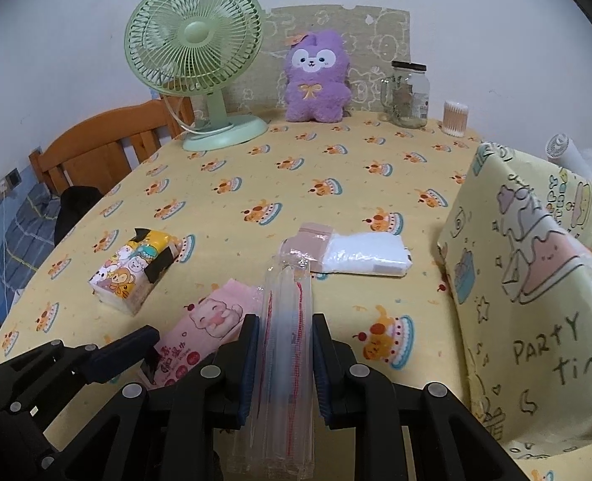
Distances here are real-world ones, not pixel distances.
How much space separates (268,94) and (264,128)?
174 millimetres

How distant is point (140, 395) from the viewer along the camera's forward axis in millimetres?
58

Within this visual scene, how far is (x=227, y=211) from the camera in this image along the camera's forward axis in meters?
0.259

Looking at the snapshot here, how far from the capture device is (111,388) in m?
0.117

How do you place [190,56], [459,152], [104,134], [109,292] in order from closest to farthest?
[109,292] → [190,56] → [459,152] → [104,134]

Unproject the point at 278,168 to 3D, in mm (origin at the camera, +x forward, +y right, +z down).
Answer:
(328, -22, -94)

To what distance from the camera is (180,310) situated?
0.549ft

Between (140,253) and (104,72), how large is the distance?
2.571 feet

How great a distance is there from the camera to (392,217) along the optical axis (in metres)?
0.232

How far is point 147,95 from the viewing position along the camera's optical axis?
569 mm

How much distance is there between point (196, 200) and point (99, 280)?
0.152 meters

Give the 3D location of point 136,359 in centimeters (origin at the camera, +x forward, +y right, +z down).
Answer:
(12.0, -9.4, 7.0)

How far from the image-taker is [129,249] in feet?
0.623

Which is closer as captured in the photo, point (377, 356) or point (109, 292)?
point (377, 356)

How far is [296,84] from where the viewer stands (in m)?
0.459

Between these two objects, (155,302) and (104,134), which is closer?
(155,302)

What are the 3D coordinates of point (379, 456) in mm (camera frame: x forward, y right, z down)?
(42, 20, 49)

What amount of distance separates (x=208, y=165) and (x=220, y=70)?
0.162 metres

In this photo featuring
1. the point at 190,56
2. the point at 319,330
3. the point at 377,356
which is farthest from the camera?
the point at 190,56

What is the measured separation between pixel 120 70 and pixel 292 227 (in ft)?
2.517

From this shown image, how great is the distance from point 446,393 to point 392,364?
0.072 metres

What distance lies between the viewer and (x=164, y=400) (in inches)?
2.43

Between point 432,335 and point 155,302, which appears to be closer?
point 432,335
